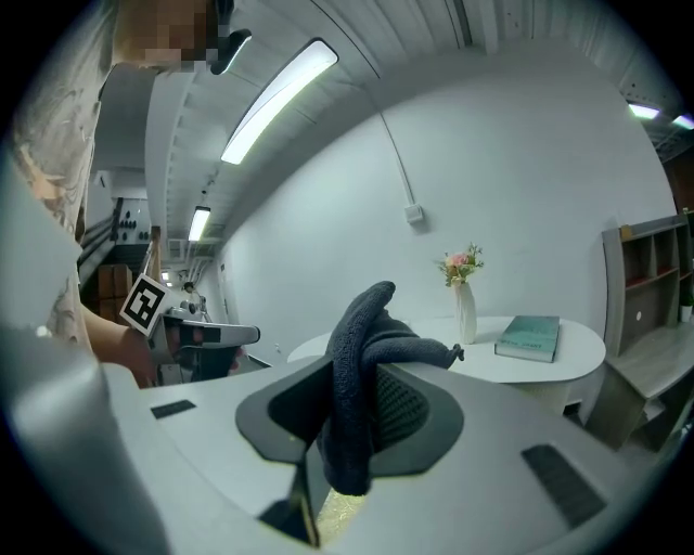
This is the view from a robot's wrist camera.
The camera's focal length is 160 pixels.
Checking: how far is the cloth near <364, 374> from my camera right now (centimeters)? Roughly 9.2 cm.
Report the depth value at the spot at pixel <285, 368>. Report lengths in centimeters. Roughly 8.1 cm.
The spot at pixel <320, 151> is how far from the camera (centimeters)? Roughly 118.5 cm.
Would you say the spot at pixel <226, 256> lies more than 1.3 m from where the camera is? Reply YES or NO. YES.
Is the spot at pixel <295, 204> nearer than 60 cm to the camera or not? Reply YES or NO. NO.
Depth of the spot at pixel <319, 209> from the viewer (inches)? Roughly 48.1 in.
